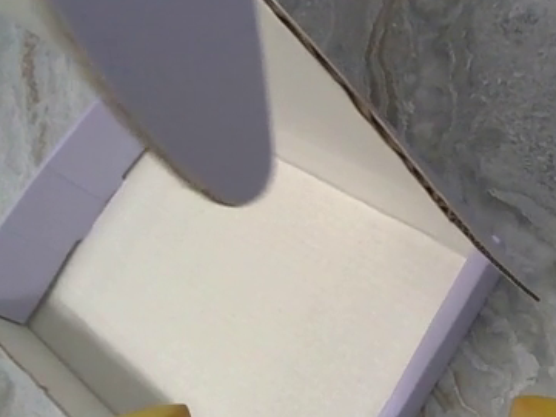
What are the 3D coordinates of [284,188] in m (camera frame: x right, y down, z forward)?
(0.003, -0.009, 0.281)

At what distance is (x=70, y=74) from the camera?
386 mm

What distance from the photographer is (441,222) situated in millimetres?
234

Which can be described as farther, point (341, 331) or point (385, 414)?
point (341, 331)

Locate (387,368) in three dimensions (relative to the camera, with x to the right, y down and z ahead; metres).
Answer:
(0.042, 0.061, 0.228)

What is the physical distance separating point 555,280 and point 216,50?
19.0cm

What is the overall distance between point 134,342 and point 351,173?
12.7 cm

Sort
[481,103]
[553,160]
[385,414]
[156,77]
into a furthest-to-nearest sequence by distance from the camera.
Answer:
[481,103] → [553,160] → [385,414] → [156,77]

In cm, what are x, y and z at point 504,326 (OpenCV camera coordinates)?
(8.4, 4.4, 21.5)

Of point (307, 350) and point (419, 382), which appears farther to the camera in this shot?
point (307, 350)

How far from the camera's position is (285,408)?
241mm

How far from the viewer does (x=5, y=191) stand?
369mm

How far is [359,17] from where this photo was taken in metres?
0.302

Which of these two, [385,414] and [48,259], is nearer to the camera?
[385,414]

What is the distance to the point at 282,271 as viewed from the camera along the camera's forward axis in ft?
0.870

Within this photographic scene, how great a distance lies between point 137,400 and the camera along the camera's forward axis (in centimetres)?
27.3

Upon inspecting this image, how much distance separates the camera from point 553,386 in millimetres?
200

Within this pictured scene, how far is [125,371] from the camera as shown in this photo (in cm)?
28.1

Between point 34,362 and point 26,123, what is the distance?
0.162 m

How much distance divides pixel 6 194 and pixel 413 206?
0.246 meters

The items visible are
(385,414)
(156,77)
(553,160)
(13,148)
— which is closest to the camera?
(156,77)

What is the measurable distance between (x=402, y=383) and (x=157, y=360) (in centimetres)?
12.1

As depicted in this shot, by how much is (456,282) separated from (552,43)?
118 mm
